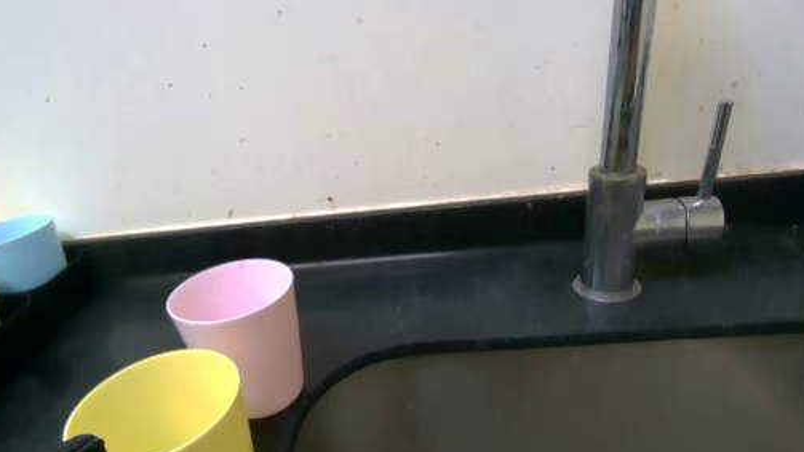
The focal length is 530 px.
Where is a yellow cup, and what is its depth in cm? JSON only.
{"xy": [163, 412], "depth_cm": 26.9}
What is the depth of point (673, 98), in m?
0.434
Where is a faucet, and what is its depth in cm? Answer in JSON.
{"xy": [628, 222], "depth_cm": 37.1}
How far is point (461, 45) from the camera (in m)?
0.423
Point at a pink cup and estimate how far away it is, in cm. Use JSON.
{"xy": [216, 297], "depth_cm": 34.2}
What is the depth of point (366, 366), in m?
0.374
